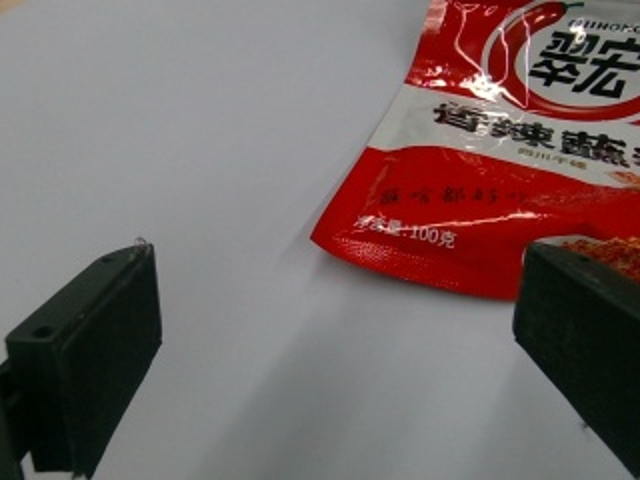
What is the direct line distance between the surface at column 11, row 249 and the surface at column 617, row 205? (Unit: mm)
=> Approx. 245 millimeters.
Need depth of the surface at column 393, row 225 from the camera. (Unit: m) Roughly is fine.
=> Approx. 0.17 meters.
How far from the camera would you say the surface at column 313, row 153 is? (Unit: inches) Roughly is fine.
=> Approx. 8 inches.
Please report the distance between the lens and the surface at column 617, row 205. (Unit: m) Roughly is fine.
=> Approx. 0.16 meters.
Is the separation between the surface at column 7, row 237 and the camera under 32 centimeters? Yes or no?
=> Yes.
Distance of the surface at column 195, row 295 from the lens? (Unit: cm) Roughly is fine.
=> Approx. 17 centimeters.
